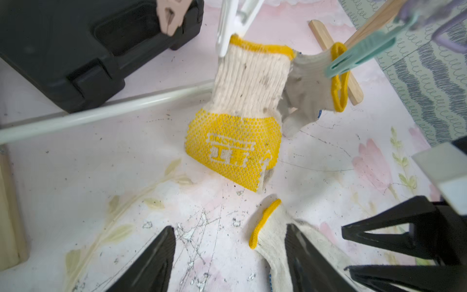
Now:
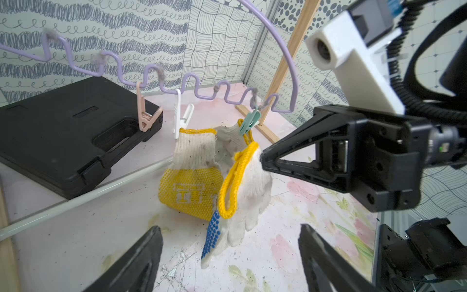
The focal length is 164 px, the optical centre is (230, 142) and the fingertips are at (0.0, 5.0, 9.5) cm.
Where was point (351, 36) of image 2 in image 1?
out of view
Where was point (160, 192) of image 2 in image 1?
[188, 141]
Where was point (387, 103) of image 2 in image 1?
out of view
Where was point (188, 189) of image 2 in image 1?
[229, 146]
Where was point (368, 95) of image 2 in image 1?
out of view
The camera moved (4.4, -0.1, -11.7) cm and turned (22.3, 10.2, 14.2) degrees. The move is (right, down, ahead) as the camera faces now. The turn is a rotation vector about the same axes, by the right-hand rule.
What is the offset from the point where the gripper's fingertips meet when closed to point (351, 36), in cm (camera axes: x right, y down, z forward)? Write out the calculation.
Same point in image 1: out of view, so can't triangulate
Depth by eye: about 11.8 cm
Right of the camera: about 8.8 cm
Down from the camera: about -7.1 cm
From the fingertips = (right, down, depth) - fingertips = (8.8, -7.1, 11.8) - (0.0, 5.0, 9.5) = (8.8, -12.1, 2.3) cm
Between the fingers? no
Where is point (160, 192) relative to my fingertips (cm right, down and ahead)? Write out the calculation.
Same point in image 1: (188, 141)
Lens distortion: small, but non-square pixels can throw off triangulation
Depth by eye: about 27.6 cm
Right of the camera: about -11.7 cm
Down from the camera: about 7.9 cm
From the fingertips = (right, down, depth) - fingertips = (-11.7, 7.9, 27.6) - (0.0, 5.0, 9.5) = (-11.7, 2.9, 18.1) cm
Between the fingers? no
